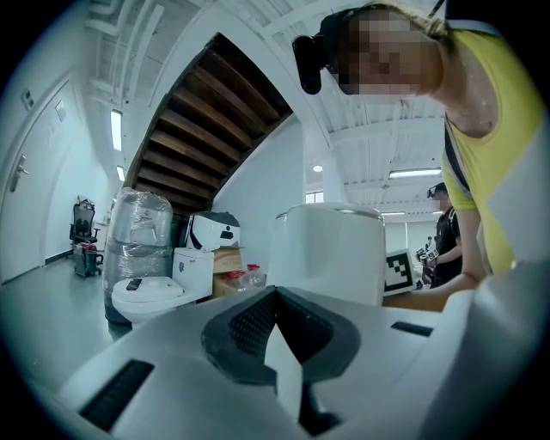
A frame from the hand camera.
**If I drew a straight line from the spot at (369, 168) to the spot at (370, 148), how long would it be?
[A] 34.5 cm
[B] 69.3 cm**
B

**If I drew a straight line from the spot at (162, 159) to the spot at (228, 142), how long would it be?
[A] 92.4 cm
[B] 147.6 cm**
A

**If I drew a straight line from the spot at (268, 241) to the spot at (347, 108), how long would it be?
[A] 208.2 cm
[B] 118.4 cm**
A

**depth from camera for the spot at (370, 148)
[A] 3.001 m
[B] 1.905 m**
B

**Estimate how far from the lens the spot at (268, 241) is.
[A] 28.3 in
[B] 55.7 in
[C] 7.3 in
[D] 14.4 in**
B

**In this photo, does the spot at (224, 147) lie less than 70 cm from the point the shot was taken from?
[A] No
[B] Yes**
A

